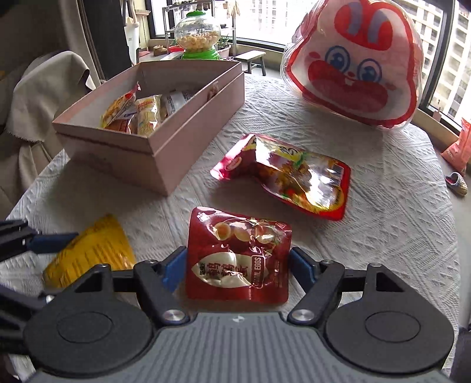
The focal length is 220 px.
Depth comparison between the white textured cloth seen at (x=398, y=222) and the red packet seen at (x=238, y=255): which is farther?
The white textured cloth
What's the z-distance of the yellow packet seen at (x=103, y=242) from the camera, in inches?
5.7 in
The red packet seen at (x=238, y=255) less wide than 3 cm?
No
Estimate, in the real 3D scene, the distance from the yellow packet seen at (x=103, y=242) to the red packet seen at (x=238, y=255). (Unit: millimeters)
107 mm
